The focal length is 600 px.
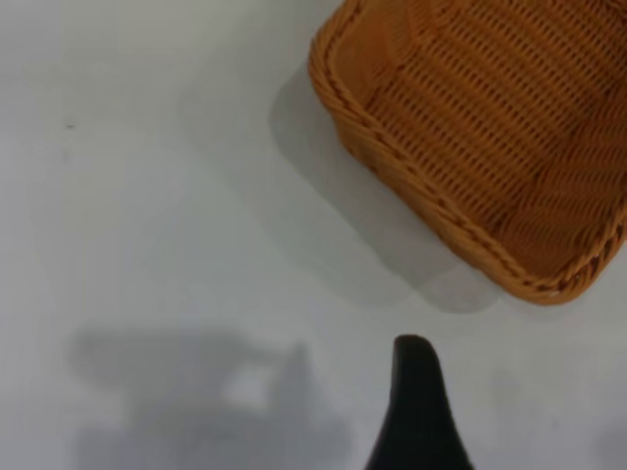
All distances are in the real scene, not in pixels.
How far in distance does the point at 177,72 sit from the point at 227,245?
4.66 inches

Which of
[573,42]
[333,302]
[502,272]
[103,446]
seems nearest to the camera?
[502,272]

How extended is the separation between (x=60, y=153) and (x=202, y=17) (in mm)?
130

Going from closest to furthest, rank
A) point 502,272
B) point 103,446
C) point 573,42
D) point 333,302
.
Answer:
point 502,272
point 103,446
point 333,302
point 573,42

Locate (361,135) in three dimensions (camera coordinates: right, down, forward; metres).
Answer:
(0.021, -0.055, 0.308)

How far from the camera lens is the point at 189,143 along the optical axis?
1.262 feet

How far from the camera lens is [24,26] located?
378 mm

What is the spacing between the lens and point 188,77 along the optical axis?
393mm

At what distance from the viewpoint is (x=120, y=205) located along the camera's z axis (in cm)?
36.9

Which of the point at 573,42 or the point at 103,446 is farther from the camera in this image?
the point at 573,42

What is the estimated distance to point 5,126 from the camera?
36.4 centimetres

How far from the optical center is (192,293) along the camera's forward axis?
36.7 cm

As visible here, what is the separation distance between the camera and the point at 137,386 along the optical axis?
35.1cm

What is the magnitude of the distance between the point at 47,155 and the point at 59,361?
0.124m

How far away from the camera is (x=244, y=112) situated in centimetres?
39.6

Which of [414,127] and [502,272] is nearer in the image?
[502,272]

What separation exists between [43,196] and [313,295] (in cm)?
17.3

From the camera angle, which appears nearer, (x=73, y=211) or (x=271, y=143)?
(x=73, y=211)

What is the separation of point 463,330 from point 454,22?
0.713 ft

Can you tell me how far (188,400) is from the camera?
355 mm

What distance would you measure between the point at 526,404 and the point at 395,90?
9.02 inches

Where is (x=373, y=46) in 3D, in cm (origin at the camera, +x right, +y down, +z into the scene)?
(3.3, -12.3, 37.7)

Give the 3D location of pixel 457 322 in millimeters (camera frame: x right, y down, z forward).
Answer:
(90, 54, 398)
